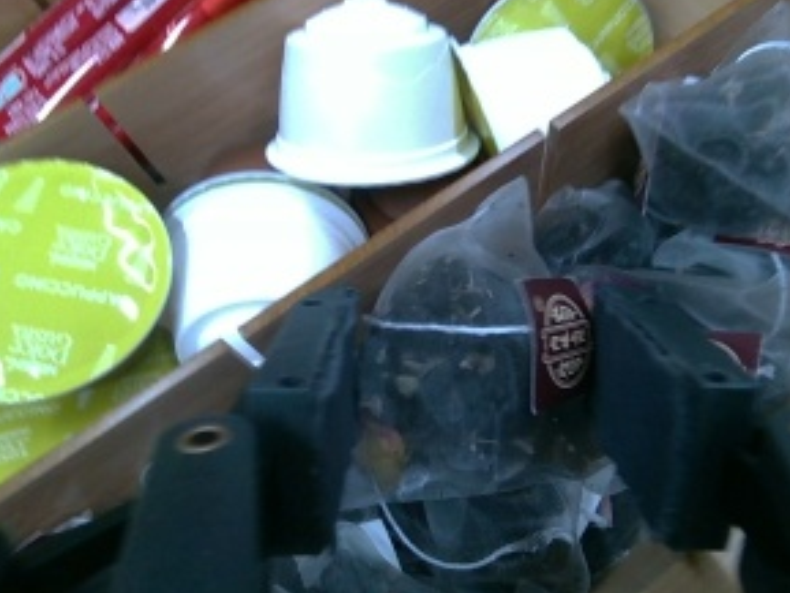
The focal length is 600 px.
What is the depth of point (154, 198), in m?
0.15
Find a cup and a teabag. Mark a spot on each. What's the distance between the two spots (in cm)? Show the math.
Cup: pixel (263, 228), depth ≈ 12.8 cm
Teabag: pixel (594, 230), depth ≈ 12.9 cm
Gap across the image ≈ 7.1 cm
Depth gap = 12.9 - 12.8 = 0.1 cm
Total distance = √(gap across the image² + depth gap²) = √(7.1² + 0.1²) = 7.1 cm
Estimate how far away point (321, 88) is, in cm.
12.8
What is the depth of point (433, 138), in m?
0.13
